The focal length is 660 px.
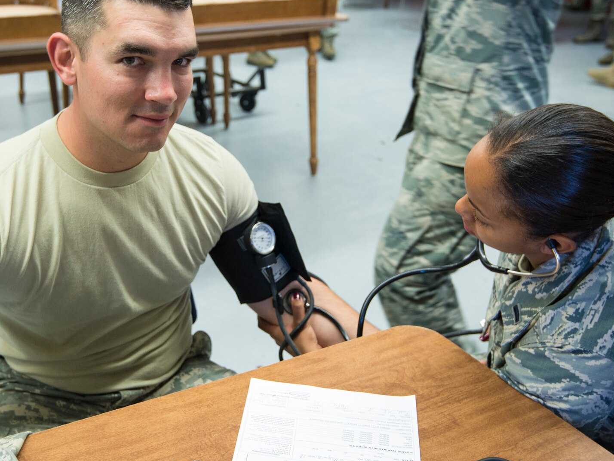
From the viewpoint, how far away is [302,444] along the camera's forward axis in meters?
0.84

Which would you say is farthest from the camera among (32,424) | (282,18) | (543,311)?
(282,18)

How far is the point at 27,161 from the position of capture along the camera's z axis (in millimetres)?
1039

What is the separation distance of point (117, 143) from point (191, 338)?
18.8 inches

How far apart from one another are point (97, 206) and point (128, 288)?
162 mm

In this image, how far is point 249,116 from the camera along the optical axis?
12.9 ft

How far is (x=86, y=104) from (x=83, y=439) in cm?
48

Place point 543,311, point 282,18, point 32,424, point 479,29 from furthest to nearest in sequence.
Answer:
1. point 282,18
2. point 479,29
3. point 32,424
4. point 543,311

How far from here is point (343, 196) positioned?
2974 mm

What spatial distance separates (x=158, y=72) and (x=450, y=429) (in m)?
0.65

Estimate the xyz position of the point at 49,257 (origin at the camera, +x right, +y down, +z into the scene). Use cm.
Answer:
(-40, 4, 104)

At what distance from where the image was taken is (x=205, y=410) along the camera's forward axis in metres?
0.89

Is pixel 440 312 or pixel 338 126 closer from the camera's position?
pixel 440 312

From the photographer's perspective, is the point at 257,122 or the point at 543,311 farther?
the point at 257,122

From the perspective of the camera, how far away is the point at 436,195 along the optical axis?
1683 millimetres

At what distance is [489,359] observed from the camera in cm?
108

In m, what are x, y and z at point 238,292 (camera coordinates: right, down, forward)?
(-0.13, 0.12, 1.27)

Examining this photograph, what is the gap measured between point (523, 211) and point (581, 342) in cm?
19

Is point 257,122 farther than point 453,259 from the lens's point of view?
Yes

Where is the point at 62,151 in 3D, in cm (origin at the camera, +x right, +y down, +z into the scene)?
(-39, -13, 105)

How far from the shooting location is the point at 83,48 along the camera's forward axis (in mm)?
977

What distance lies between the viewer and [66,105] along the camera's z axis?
12.0ft

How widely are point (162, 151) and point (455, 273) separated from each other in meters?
1.55
